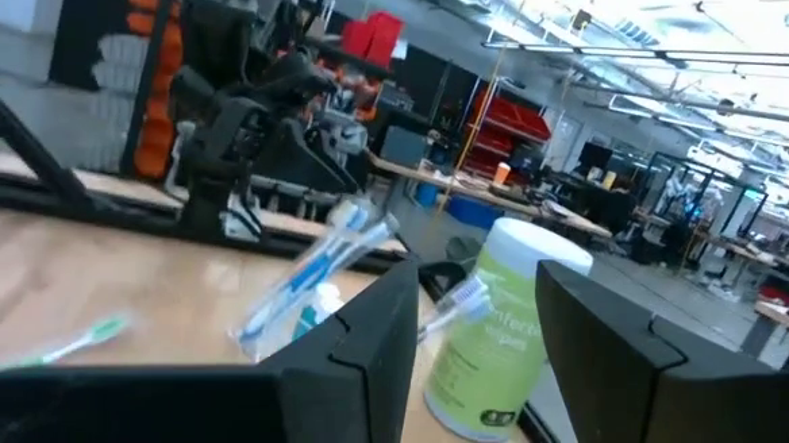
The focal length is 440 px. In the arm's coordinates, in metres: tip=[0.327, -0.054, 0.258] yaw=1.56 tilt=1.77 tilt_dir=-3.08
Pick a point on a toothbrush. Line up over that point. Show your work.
Toothbrush: at (473, 309)
Where the gripper would land: below the picture
Offset right in the picture ≈ 0.058 m
Offset up in the picture ≈ 0.247 m
Picture right, in the arm's axes = (cos(yaw), sin(yaw)) = (cos(1.56), sin(1.56)) = (0.011, 1.000)
Picture up, in the arm's axes = (-sin(yaw), cos(yaw)) = (-1.000, 0.011)
Move = offset right × picture right + offset up × picture up = 0.058 × (0.011, 1.000) + 0.247 × (-1.000, 0.011) = (-0.246, 0.061) m
Goal = tip + move = (0.327, -0.054) + (-0.246, 0.061) = (0.081, 0.007) m
Length of the move = √((-0.246)² + 0.061²) = 0.253 m
Already lined up (within 0.02 m)? 0.253 ≥ 0.02, so no
